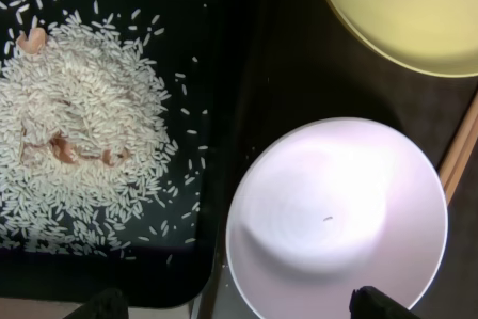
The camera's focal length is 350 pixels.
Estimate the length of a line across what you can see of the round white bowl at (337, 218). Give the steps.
True size ≈ 11.9 cm
Edges: (235, 283), (435, 172)
Size in pixels = √((435 - 235)² + (283 - 172)²) = 229 px
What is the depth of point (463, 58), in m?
0.217
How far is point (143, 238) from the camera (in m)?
0.212
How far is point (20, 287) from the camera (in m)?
0.176
